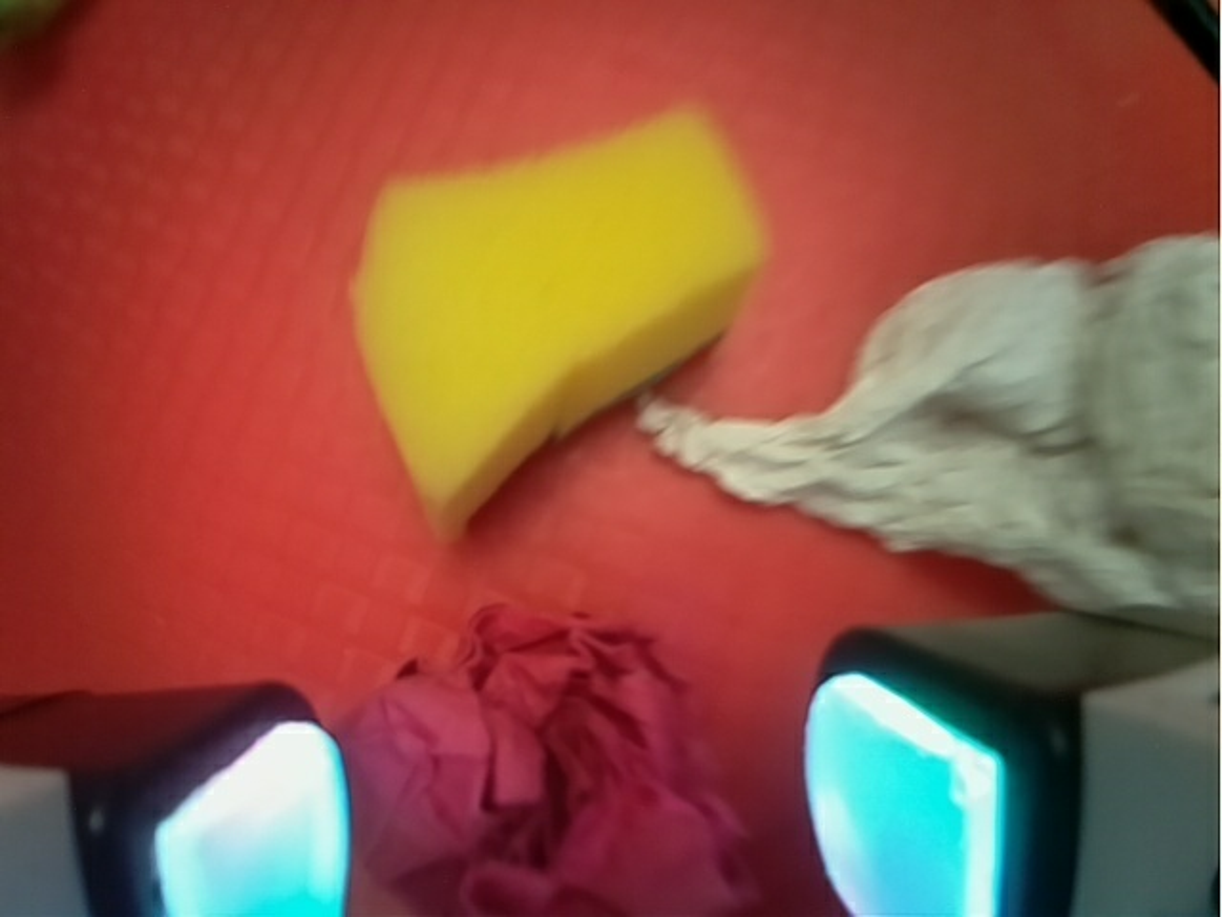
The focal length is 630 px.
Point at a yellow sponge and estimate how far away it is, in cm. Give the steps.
Pixel: (554, 306)
Edges: (376, 396), (718, 136)
Span in pixels = sqrt((718 - 376)**2 + (396 - 136)**2) = 430 px
True span ~ 5.5 cm
Depth = focal length * true span / span in pixels = 630 * 5.5 / 430 = 8.1 cm
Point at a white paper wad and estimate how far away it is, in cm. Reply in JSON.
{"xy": [1032, 449], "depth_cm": 9.4}
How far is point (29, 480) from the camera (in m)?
0.110
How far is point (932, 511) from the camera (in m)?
0.097
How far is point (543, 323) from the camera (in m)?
0.077
